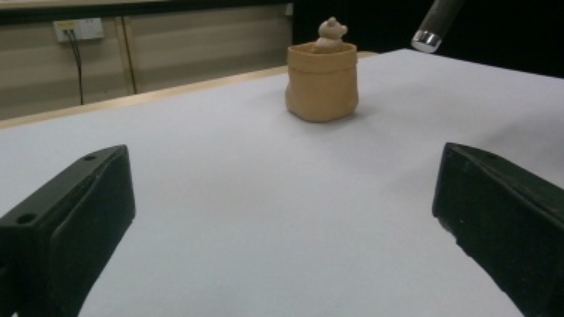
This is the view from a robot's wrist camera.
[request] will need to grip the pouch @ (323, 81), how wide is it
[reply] 7.6 centimetres.
